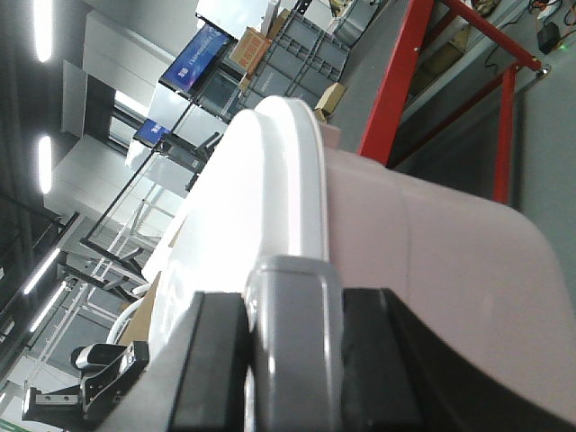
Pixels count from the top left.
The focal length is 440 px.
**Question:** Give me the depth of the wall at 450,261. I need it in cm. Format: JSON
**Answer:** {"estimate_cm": 18.6}

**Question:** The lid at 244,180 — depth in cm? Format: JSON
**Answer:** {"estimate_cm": 18.8}

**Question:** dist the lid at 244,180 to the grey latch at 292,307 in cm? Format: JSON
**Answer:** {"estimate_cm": 9.7}

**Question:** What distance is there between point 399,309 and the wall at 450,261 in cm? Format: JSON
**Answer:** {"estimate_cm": 10.0}

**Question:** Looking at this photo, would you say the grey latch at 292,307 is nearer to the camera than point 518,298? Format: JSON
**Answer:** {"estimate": true}

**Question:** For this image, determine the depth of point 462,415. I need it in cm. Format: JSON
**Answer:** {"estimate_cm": 6.5}

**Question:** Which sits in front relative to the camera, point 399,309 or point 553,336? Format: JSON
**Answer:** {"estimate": "point 399,309"}

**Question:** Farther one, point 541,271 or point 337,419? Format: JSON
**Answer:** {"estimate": "point 541,271"}

